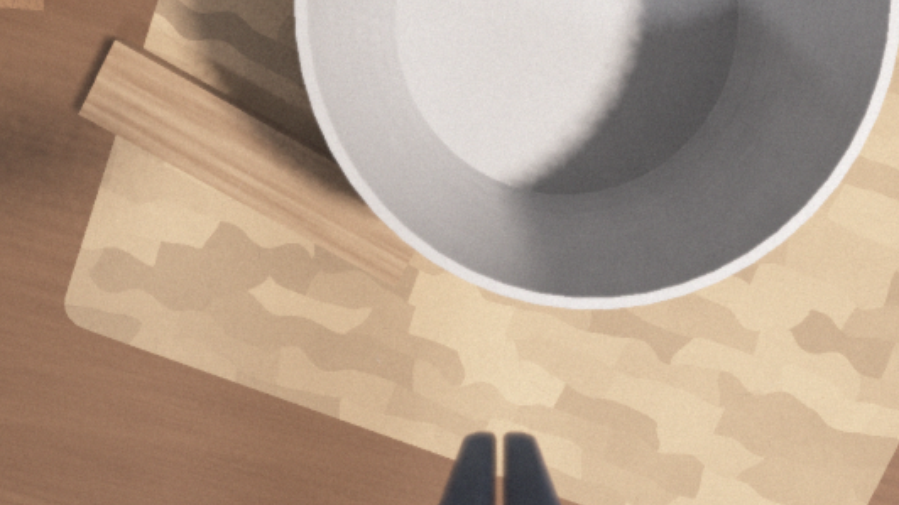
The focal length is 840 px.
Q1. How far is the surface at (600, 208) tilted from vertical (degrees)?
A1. 13

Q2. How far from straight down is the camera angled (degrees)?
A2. 14

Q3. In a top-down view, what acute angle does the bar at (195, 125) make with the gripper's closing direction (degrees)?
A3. 30

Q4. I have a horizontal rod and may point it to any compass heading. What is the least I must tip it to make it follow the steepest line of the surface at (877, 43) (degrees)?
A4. 88

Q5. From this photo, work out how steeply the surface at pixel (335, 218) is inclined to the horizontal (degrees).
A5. 0

